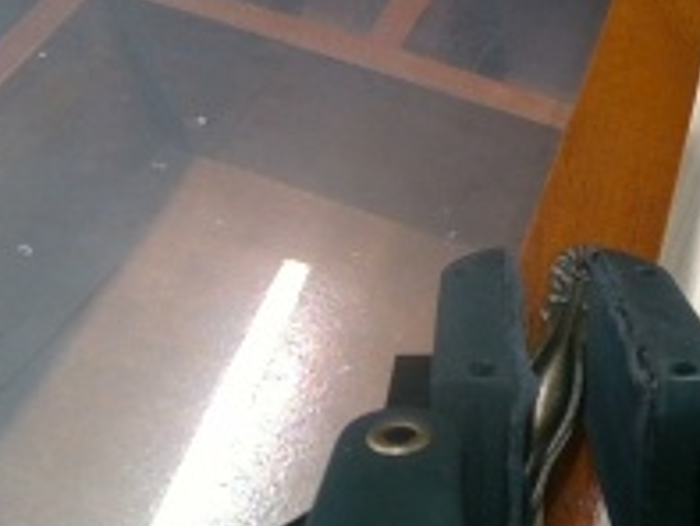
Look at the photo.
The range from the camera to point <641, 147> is 157 millimetres.
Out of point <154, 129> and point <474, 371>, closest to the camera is point <474, 371>.
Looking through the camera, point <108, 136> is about 184 millimetres away.
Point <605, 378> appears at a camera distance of 87 millimetres.
